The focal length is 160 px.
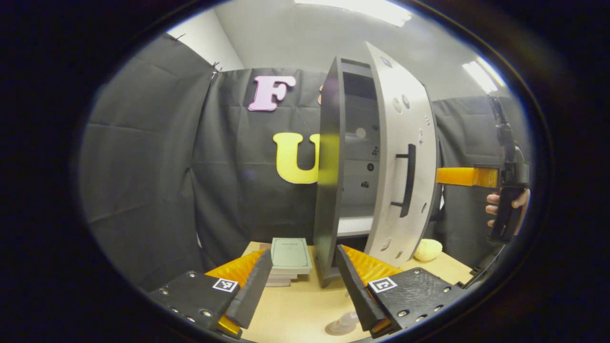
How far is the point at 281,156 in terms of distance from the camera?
85.5 cm

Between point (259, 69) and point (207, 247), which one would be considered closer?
point (207, 247)

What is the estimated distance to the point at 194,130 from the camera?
711mm

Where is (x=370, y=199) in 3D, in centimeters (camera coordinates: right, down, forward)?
(33.8, 14.8, 72.4)

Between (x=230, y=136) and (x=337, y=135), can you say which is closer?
(x=337, y=135)

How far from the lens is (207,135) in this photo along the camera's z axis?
0.774m

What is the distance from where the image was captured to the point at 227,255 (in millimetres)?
785

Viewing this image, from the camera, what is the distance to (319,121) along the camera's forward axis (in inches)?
35.22

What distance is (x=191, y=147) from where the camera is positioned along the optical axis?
0.711m

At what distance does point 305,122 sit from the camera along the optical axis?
886mm

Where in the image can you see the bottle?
(344, 322)

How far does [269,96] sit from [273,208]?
0.808 m

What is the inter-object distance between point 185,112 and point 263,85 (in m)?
0.557

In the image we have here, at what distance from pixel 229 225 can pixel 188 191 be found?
0.341 m

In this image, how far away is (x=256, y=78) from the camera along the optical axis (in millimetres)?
846

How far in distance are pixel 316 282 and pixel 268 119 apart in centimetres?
102.7

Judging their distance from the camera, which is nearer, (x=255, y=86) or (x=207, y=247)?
(x=207, y=247)

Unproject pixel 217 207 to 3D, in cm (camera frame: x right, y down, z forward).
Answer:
(-52.3, 22.7, 78.4)
